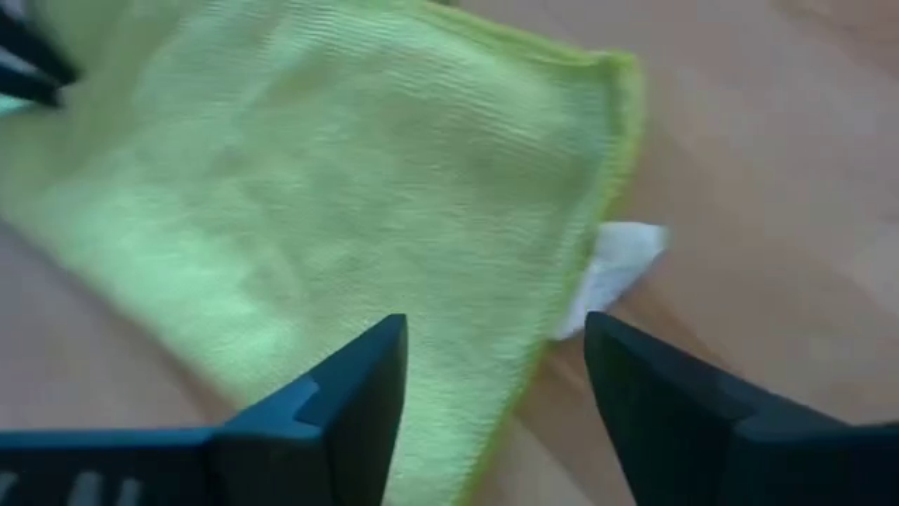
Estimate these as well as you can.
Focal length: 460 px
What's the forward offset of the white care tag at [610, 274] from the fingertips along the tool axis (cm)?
2.3
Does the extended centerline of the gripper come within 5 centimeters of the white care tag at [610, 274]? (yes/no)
yes
